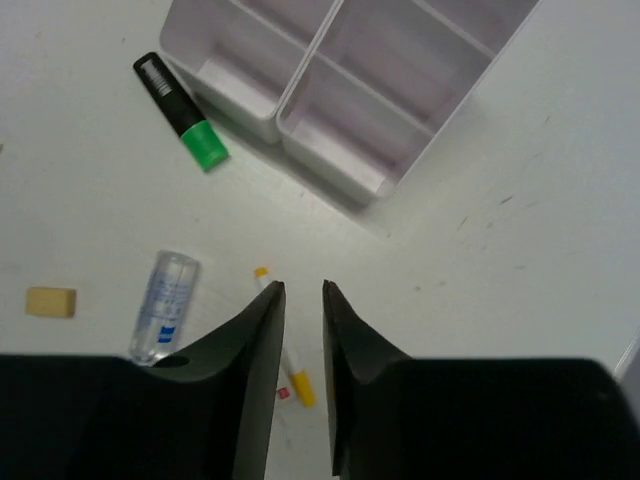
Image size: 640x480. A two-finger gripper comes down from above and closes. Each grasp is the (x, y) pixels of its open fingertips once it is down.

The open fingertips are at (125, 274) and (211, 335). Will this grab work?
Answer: Yes

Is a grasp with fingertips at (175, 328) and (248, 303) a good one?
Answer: No

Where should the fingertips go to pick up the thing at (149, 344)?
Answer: [[135, 297], [200, 308]]

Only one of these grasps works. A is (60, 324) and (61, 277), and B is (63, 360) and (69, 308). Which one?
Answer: A

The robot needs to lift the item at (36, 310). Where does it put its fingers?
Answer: [[51, 326], [57, 274]]

